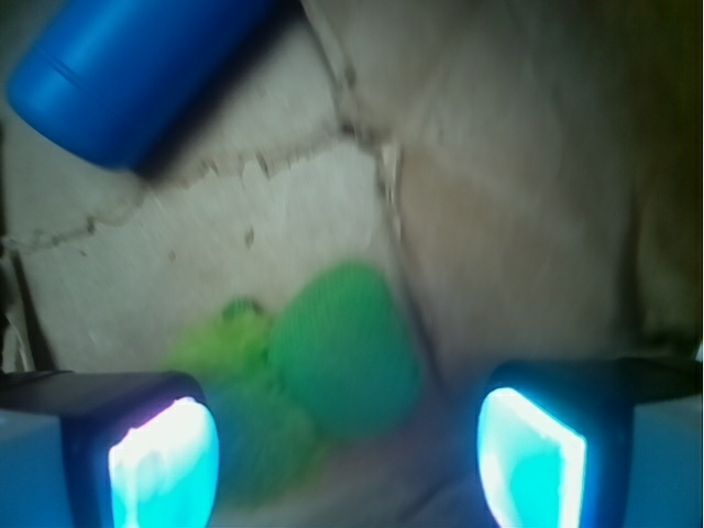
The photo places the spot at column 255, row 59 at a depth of 96 millimetres.
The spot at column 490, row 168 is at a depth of 96 millimetres.
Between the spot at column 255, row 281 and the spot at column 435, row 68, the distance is 74 millimetres.
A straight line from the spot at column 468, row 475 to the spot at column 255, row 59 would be 128 millimetres long.
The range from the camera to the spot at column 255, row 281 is 97 millimetres.
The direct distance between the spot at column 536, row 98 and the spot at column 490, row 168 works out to 24 millimetres.
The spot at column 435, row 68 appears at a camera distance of 94 millimetres.
